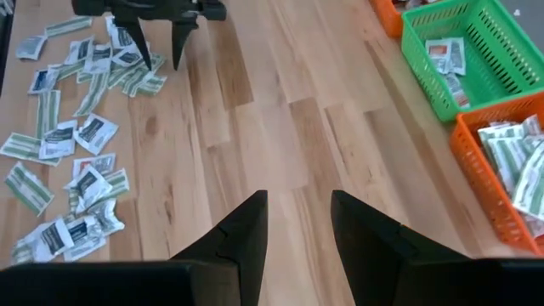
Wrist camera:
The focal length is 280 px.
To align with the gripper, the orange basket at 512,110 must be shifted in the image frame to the left.
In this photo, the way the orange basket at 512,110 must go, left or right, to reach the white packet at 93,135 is left.
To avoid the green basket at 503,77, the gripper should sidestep left.
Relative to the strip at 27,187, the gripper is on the right.
